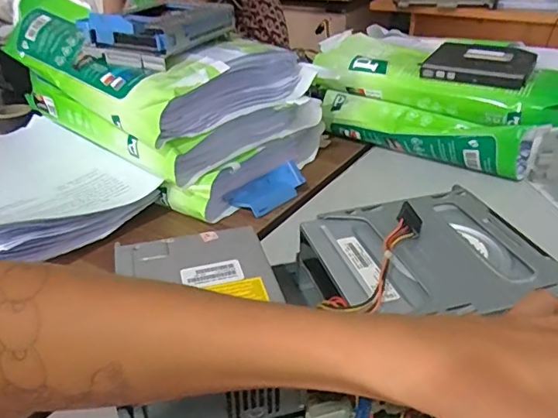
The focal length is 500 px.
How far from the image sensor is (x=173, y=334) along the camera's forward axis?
0.221 m

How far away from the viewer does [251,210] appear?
1.999 feet

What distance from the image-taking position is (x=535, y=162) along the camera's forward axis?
2.180 feet

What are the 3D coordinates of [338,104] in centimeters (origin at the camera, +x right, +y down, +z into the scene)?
(9.4, -16.6, 79.2)

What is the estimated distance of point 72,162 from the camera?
2.072 feet

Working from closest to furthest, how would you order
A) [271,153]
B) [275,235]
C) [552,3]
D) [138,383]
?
[138,383] < [275,235] < [271,153] < [552,3]

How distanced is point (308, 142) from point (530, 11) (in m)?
1.514

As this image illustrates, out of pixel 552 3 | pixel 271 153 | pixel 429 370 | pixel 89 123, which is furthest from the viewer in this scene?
pixel 552 3

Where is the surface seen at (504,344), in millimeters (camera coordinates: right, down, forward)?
(98, 59, 218)

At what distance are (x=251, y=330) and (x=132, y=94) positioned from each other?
41.0 centimetres

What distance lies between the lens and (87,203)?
1.821 feet

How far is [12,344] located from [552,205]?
600mm

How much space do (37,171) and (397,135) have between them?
0.483 m

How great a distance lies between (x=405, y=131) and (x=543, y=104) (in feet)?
0.567

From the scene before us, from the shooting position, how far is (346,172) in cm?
70.7

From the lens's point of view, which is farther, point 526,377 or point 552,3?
point 552,3

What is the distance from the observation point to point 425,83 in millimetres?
701

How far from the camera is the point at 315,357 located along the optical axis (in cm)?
20.8

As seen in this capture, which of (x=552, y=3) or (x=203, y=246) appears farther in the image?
(x=552, y=3)

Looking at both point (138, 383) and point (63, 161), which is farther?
point (63, 161)

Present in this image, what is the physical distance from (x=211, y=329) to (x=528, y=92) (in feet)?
1.940

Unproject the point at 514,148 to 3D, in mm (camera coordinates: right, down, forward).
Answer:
(303, -78, 644)

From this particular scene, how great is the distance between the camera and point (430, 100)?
711mm
